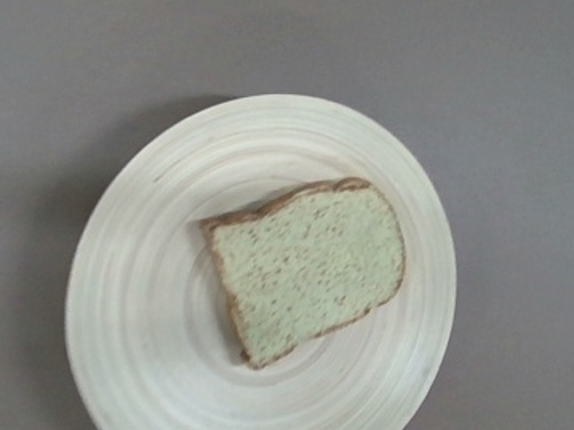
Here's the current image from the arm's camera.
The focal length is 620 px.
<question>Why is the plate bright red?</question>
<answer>It isn't red; it's whitish.</answer>
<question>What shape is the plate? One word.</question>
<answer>Round</answer>
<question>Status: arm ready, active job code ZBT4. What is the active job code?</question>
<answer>ZBT4</answer>
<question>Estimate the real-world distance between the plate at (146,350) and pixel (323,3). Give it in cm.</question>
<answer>about 29 cm</answer>
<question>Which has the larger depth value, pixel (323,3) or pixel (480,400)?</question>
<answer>pixel (480,400)</answer>
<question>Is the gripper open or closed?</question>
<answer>The gripper can't be seen in this photo, so I can't tell.</answer>
